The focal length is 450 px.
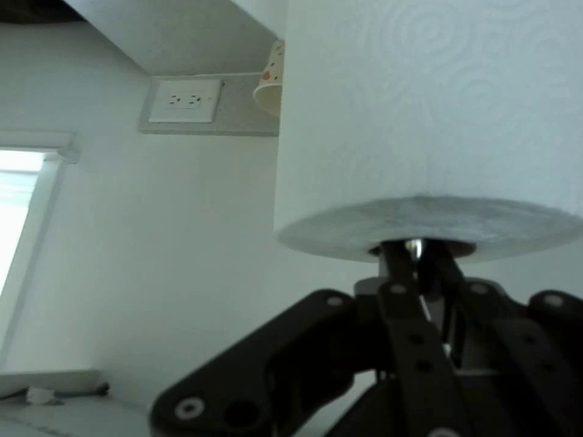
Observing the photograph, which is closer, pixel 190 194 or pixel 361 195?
pixel 361 195

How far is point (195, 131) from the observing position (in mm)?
739

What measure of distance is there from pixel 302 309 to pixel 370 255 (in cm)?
7.2

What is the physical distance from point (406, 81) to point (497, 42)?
0.095ft

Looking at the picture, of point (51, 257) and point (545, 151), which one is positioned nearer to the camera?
point (545, 151)

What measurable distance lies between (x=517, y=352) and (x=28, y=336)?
0.864 m

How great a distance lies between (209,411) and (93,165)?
0.818m

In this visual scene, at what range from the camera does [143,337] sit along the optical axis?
2.287ft

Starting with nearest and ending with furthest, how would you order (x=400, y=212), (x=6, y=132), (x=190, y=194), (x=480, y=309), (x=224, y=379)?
(x=224, y=379) < (x=480, y=309) < (x=400, y=212) < (x=190, y=194) < (x=6, y=132)

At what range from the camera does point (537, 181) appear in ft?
0.421

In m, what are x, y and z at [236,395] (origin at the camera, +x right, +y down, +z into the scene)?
(-0.011, 0.035, 0.088)

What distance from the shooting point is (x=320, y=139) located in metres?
0.143

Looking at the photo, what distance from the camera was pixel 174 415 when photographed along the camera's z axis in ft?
0.271

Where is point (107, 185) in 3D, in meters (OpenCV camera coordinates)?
(-0.314, -0.057, 0.796)

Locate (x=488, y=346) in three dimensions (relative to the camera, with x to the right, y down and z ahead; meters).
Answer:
(0.045, 0.029, 0.098)

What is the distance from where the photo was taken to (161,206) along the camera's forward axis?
2.426 feet

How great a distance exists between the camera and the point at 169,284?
700mm

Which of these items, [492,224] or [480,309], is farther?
[492,224]

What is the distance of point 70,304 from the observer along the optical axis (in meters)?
0.768

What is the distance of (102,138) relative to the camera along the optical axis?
2.711 ft

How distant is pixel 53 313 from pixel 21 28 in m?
0.627

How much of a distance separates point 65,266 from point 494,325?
81.5 centimetres

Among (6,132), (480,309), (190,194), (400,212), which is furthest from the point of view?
(6,132)
